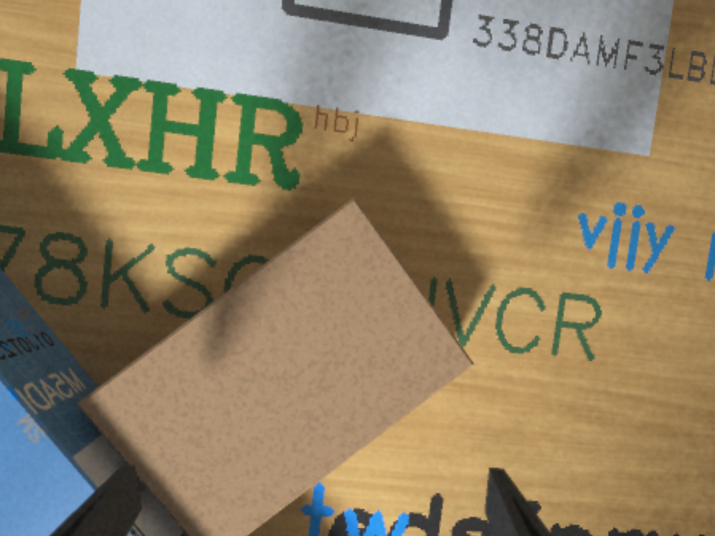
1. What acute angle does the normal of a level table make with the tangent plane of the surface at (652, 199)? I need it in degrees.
roughly 90 degrees
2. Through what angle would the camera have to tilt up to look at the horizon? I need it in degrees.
roughly 84 degrees
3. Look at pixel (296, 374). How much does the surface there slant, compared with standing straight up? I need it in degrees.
roughly 90 degrees
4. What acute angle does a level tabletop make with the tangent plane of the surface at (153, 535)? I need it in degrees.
roughly 90 degrees
